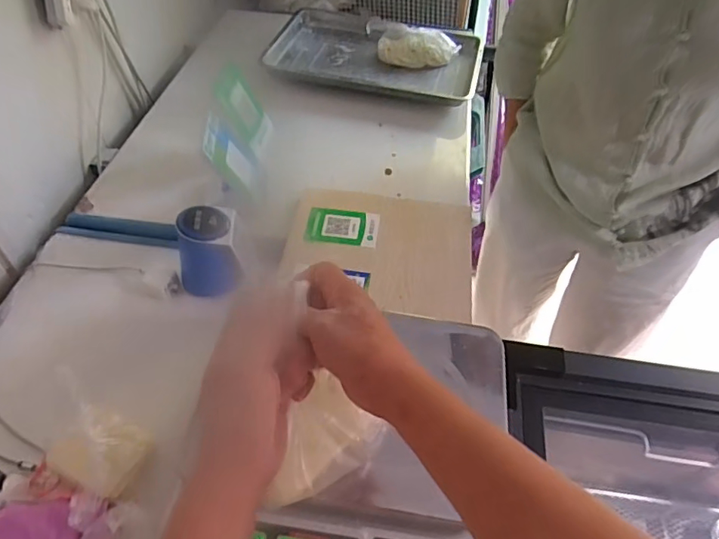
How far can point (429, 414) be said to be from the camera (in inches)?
13.46

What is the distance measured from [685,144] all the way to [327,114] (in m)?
0.671

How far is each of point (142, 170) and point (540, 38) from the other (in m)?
0.738

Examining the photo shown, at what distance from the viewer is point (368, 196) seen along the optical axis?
0.933m

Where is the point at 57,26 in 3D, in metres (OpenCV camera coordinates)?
(-0.515, -0.414, 0.885)

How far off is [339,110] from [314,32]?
1.194ft

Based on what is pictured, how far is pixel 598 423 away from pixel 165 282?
0.706m

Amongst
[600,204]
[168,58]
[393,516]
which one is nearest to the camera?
[393,516]

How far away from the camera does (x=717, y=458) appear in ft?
2.607

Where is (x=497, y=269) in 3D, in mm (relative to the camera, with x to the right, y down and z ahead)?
(313, 1, 1180)

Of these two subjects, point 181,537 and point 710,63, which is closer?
point 181,537

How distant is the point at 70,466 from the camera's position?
22.23 inches

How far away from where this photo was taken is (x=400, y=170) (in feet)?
3.349

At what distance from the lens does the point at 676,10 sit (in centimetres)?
65.1

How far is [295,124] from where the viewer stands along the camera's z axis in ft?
3.575

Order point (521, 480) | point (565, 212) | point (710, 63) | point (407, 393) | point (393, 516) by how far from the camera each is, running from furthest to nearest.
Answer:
1. point (565, 212)
2. point (710, 63)
3. point (393, 516)
4. point (407, 393)
5. point (521, 480)

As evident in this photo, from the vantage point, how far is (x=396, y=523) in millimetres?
497

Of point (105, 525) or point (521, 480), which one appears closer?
point (521, 480)

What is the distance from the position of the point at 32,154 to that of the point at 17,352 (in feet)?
1.156

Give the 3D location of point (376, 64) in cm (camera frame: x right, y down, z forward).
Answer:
(4.3, -51.4, 130.3)

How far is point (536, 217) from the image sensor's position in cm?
99.0

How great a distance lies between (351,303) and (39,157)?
2.499ft

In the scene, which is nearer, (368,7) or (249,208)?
(249,208)
